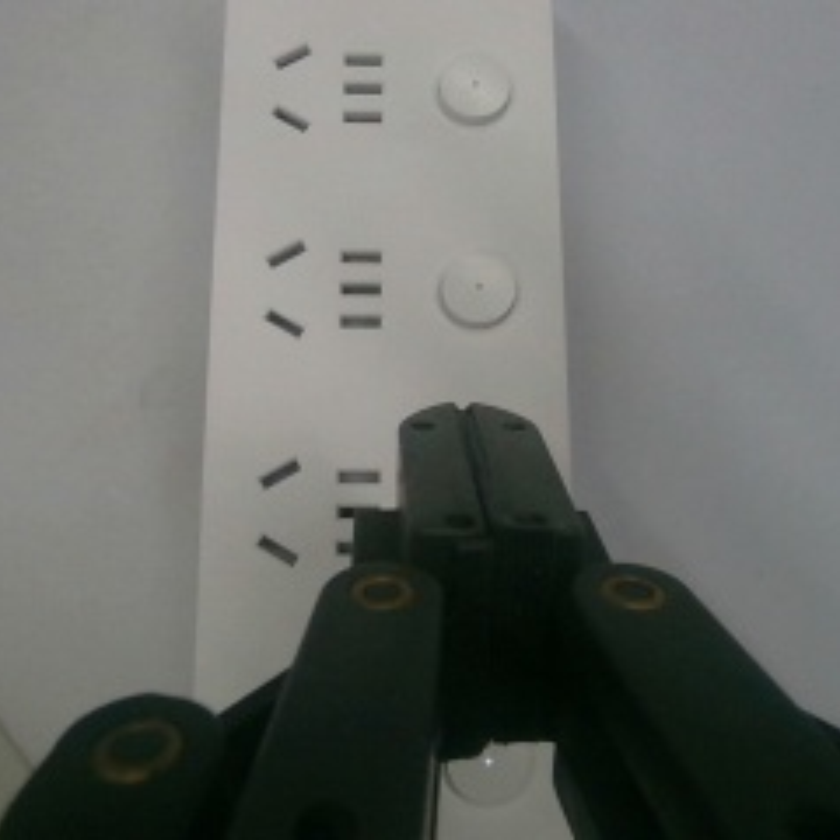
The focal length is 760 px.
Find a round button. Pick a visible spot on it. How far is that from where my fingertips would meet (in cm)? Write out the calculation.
Where the fingertips would meet: pixel (440, 464), depth ≈ 11.2 cm
Round button: pixel (477, 288), depth ≈ 14.4 cm
Ahead = object depth - fingertip depth = 14.4 - 11.2 = 3.2 cm
Right of the fingertips ≈ 1.0 cm
Down from the fingertips ≈ -3.1 cm
Total distance = √(ahead² + right² + down²) = √(3.2² + 1.0² + (-3.1)²) = 4.6 cm
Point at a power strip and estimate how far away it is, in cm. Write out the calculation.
Pixel: (390, 211)
Edges: (212, 347), (565, 360)
Size in the image = √((565 - 212)² + (360 - 347)²) = 353 px
True size ≈ 6.6 cm
Depth = focal length × true size / size in the image = 760 × 6.6 / 353 = 14.2 cm
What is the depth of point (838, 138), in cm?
18.7
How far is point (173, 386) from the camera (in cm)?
17.2
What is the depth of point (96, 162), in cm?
18.1
